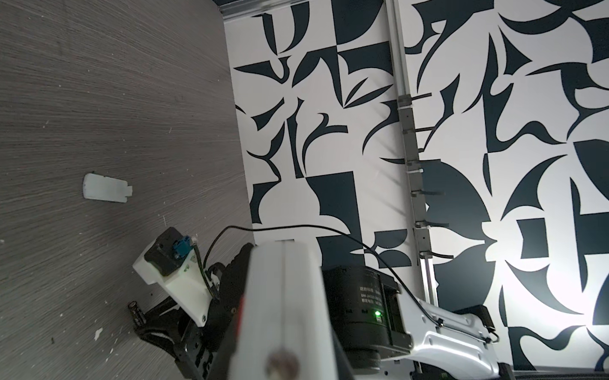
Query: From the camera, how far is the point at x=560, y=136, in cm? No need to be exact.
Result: roughly 75 cm
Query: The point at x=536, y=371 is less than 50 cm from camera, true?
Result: no
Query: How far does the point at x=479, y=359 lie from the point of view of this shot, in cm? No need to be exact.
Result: roughly 36 cm
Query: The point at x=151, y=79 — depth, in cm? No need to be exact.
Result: roughly 40 cm
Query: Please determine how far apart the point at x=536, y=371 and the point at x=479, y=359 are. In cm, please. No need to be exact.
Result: roughly 67 cm
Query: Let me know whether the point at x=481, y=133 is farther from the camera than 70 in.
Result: no
